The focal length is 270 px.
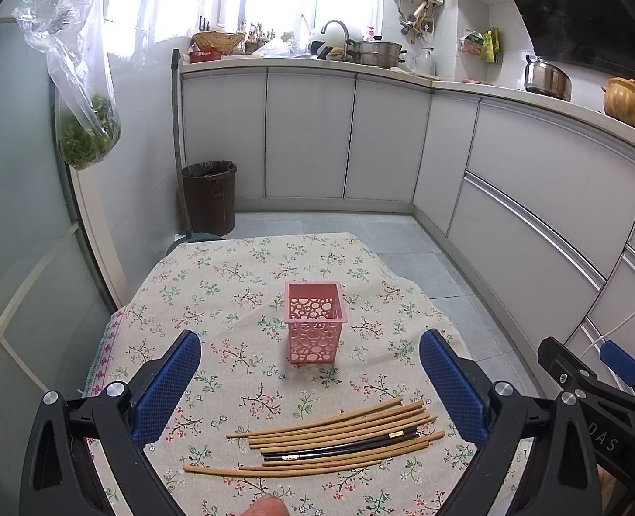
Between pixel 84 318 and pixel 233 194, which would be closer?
pixel 84 318

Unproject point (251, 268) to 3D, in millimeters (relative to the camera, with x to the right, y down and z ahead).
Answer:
(-136, 22, 543)

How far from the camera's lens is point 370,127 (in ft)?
3.862

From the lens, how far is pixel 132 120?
0.604 meters

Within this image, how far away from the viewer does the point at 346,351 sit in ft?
1.316

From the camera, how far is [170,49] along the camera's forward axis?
0.722 m

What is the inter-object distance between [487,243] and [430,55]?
4.452 feet

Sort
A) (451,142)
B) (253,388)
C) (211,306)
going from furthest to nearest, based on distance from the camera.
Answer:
(451,142)
(211,306)
(253,388)

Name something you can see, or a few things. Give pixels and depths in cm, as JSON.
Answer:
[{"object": "cream floral-print tablecloth", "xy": [225, 287], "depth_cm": 49.0}]

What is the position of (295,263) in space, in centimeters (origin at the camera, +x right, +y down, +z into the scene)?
(-4.7, 1.1, 57.2)

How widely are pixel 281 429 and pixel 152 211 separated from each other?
0.873 meters

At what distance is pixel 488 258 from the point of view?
84.8 centimetres

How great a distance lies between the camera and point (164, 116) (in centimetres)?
83.6

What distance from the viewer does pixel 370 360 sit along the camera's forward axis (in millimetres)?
384

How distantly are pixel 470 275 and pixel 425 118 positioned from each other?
2.646 feet

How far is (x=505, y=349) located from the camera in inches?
27.82

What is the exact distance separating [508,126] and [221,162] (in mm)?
1200

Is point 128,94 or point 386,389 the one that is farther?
point 128,94
